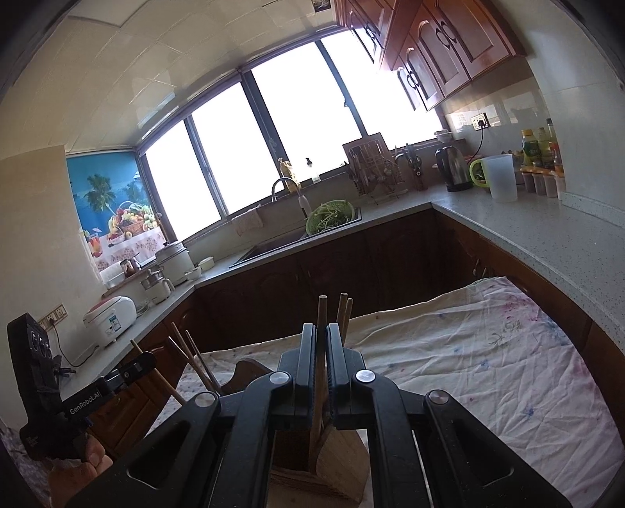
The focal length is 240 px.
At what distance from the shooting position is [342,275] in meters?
1.20

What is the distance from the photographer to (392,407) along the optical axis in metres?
0.06

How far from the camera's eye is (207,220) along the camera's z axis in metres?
2.00

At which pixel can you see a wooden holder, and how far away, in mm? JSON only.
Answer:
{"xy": [336, 457], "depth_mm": 145}

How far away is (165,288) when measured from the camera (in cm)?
133.5

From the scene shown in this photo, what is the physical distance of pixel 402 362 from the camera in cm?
34.2

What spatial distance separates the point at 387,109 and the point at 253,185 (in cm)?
122.1

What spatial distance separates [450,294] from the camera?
40.8 cm

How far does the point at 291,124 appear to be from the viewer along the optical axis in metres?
1.61

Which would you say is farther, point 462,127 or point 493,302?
point 462,127

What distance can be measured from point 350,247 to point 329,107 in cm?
117.9

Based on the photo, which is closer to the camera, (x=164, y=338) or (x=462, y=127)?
(x=164, y=338)

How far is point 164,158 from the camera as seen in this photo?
1820mm

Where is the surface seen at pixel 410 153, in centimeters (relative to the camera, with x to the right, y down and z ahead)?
(55.4, -68.3, 124.6)

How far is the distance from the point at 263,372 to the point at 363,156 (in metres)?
1.38

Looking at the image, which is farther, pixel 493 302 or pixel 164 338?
pixel 164 338

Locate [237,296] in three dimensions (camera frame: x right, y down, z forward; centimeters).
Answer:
(-46.4, 16.1, 134.4)

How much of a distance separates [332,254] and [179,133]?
6.189 feet
